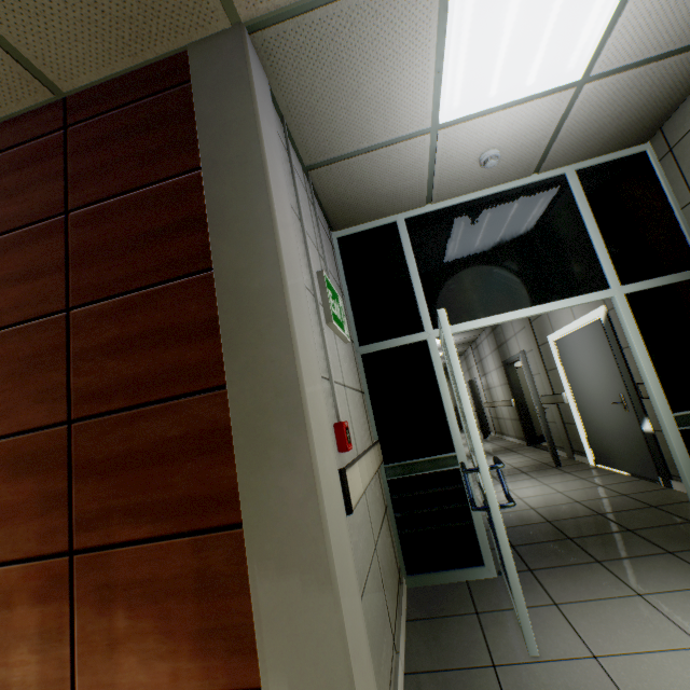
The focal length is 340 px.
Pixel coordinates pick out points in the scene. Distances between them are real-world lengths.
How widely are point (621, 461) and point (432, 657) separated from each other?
428 centimetres

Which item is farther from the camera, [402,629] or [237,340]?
[402,629]

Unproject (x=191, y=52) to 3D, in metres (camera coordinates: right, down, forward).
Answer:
(-0.74, -1.41, 1.67)

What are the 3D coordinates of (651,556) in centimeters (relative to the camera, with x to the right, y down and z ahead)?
(228, 158, 257)

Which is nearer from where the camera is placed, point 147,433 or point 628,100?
point 147,433

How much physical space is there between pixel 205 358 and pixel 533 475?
5.93m

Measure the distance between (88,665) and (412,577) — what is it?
2.30m

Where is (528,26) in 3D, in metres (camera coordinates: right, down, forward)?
(1.02, -1.77, 1.91)

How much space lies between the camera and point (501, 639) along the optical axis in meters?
2.01

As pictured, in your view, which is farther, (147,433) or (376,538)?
(376,538)

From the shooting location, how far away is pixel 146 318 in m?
1.47

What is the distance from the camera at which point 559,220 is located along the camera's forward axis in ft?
10.4

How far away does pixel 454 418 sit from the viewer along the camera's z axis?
300 centimetres

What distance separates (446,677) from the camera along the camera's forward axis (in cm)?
181

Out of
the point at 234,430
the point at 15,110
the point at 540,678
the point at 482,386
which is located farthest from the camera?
the point at 482,386

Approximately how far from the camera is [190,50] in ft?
5.48

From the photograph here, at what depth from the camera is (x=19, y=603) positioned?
1334 mm

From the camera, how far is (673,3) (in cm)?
195

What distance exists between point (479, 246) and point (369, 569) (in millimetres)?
2813

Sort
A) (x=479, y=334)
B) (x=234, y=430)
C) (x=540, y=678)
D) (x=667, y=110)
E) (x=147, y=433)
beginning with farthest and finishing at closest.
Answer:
(x=479, y=334)
(x=667, y=110)
(x=540, y=678)
(x=147, y=433)
(x=234, y=430)

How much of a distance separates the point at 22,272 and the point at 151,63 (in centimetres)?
122

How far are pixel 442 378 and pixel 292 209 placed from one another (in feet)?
6.38

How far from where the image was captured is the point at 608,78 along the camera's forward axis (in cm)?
235
